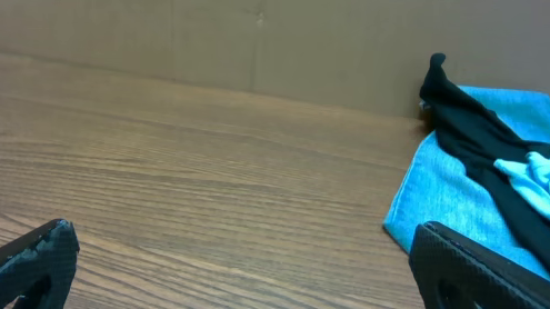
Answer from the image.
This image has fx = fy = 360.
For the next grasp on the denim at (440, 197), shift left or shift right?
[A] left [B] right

B

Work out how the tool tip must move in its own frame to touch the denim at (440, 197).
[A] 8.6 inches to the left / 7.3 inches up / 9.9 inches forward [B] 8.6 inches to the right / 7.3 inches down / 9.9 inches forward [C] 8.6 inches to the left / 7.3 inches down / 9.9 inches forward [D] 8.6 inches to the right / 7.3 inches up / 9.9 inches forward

B

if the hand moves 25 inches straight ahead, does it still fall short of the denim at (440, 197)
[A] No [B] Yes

A

